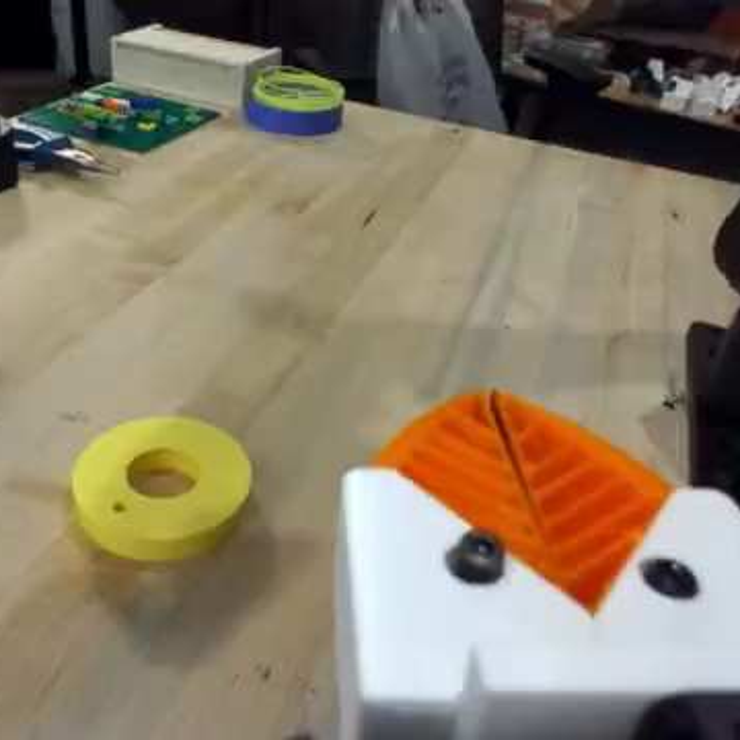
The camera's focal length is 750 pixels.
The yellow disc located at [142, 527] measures 8.4 cm across.
